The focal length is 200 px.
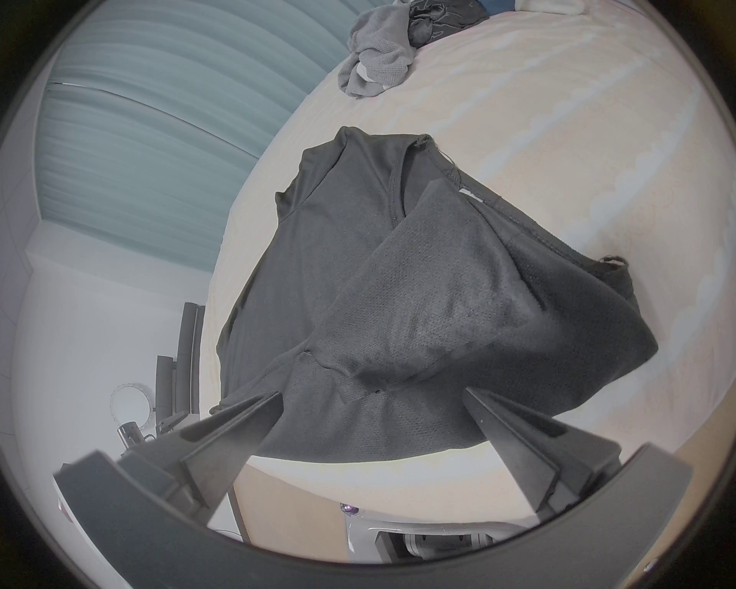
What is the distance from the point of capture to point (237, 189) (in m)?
1.417

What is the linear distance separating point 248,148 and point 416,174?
1.699m

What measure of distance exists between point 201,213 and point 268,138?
3.337 ft

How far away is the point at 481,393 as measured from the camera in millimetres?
76

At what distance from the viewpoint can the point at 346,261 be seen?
0.179m

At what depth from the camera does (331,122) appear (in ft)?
1.065

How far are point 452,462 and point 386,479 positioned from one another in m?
0.053

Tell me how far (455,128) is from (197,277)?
3044 mm

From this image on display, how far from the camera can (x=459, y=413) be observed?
0.297ft

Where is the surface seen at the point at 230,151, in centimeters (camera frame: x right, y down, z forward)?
(-104.5, -109.3, 112.0)

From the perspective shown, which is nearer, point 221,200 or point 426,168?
point 426,168

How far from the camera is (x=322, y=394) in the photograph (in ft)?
0.523

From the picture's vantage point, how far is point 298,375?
188 millimetres

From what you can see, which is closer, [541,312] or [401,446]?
[541,312]

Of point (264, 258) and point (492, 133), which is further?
point (264, 258)

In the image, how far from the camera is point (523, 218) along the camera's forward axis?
9.3 cm

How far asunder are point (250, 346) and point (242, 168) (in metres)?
1.684

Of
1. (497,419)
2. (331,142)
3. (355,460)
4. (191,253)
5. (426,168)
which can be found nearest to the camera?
(497,419)

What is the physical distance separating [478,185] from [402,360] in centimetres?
12.6

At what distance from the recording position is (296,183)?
32.8cm

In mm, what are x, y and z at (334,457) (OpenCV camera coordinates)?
(-27, 134, 135)

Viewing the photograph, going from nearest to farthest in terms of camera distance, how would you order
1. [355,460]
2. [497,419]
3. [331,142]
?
[497,419]
[355,460]
[331,142]

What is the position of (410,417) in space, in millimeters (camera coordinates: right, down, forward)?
(26, 73, 106)
